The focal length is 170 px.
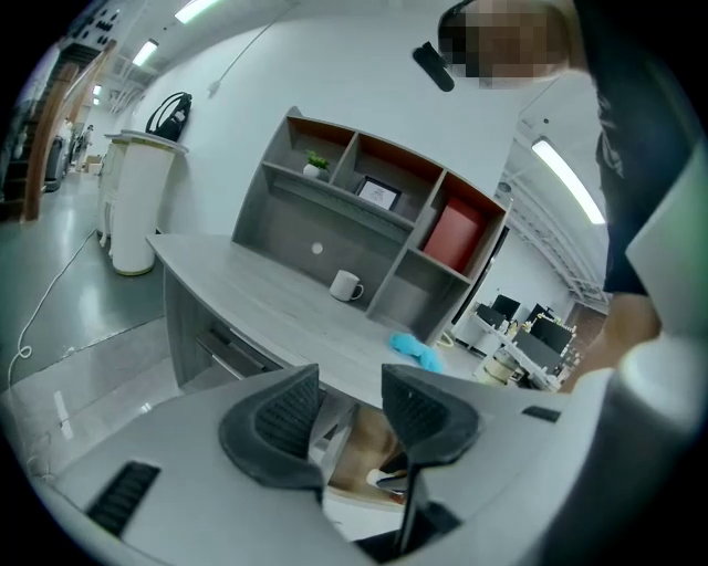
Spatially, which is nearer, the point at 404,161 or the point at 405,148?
the point at 405,148

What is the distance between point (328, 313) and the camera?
0.47m

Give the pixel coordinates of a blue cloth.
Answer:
[416,353]

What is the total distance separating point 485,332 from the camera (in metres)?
3.10

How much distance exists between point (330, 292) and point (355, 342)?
0.829 ft

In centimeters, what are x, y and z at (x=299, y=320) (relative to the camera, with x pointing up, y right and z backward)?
(-9.2, -13.0, -37.5)

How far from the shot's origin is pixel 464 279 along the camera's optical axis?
492 mm

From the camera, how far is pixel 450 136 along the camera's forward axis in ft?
1.66

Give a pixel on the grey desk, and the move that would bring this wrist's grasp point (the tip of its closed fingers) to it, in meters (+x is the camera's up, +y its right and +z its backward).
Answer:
(253, 289), offset (0.032, -0.268, -0.283)

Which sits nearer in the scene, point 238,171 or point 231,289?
point 231,289

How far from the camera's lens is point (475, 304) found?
121.41 inches

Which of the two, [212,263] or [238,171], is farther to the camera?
[238,171]

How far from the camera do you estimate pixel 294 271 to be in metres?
0.65

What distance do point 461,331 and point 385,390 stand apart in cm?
402.2

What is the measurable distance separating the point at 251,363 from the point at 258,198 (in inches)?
28.44

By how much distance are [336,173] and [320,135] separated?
0.893 ft

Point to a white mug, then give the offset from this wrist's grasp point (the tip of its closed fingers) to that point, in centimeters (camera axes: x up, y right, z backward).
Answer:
(347, 286), offset (3.3, -3.2, -47.4)

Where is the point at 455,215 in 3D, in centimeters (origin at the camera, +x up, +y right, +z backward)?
(24.4, 37.0, -53.8)

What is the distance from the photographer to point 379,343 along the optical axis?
0.45 metres

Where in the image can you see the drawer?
(356, 448)

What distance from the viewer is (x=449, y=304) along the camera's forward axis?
0.56 metres
